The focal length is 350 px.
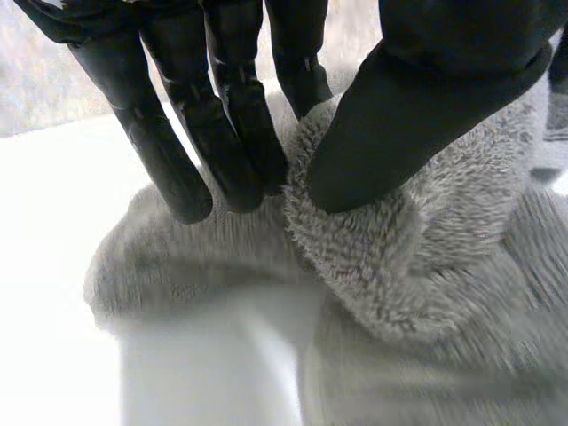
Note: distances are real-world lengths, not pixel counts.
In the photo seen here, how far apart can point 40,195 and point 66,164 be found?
0.082m

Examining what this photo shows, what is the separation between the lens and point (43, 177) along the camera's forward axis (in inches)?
16.27

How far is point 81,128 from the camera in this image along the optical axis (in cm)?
58.2

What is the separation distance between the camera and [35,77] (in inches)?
21.90

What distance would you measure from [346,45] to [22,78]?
64.1cm

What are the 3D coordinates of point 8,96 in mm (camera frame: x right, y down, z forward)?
(-440, -191, 550)

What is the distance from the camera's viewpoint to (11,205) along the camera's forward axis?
1.197 ft

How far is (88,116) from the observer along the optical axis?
0.614m

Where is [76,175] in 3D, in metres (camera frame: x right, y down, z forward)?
(-0.248, -0.049, 0.413)

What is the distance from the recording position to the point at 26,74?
549mm

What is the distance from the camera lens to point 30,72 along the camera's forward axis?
551 millimetres

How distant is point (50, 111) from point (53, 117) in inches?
0.43

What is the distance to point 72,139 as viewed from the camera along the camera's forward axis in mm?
528

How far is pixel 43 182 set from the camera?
404 mm

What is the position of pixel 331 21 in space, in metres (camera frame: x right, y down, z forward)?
(0.103, -0.428, 0.762)
